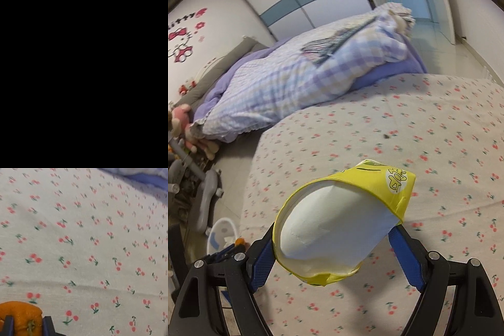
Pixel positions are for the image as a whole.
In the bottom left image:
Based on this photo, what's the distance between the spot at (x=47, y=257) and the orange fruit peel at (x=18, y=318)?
8.7 cm
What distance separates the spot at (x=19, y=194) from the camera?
23.2 cm
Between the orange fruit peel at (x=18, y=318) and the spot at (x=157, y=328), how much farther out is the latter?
8.7 cm
